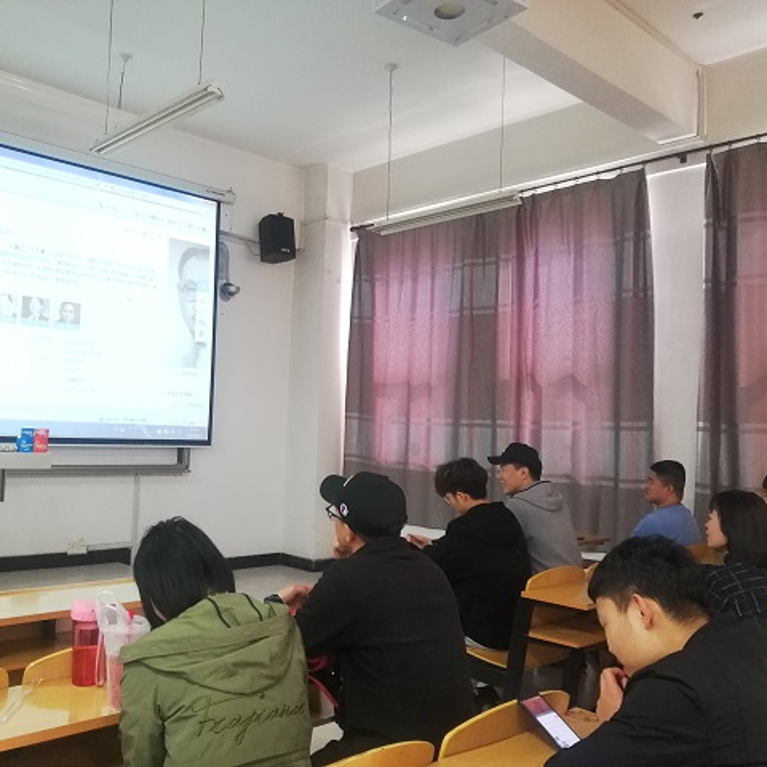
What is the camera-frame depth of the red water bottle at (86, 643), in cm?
178.0
